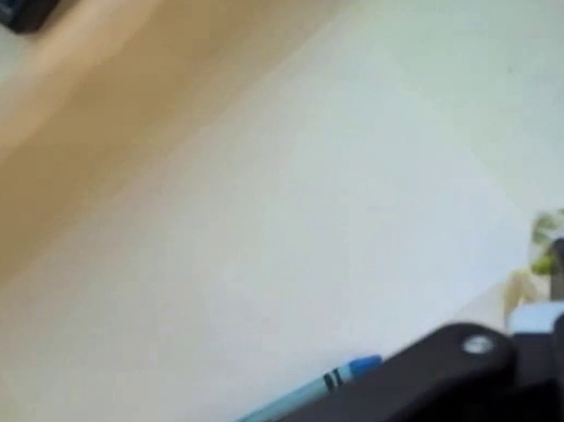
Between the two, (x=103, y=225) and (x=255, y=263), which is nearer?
(x=255, y=263)

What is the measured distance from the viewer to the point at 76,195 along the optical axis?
38.4 cm

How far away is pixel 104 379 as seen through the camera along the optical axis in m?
0.361

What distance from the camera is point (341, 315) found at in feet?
1.090

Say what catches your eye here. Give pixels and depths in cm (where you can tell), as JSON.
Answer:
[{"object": "white paper sheet", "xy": [218, 246], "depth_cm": 35.6}, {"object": "teal crayon", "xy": [278, 411]}]

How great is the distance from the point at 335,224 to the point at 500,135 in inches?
3.13

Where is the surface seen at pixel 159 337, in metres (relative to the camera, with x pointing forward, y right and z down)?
(0.357, -0.050, 0.054)

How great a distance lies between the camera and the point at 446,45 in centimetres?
34.0

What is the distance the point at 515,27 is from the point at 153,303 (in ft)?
0.644

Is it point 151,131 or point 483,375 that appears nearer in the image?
point 483,375

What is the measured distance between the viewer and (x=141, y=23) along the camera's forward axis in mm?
390

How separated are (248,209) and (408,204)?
70mm

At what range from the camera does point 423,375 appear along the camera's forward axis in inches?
4.35

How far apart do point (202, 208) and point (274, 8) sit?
0.097 m

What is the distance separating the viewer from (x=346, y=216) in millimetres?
340

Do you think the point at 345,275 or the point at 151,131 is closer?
the point at 345,275

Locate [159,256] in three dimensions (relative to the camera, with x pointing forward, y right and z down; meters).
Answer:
(0.365, -0.052, 0.020)

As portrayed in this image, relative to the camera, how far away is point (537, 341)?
4.99 inches
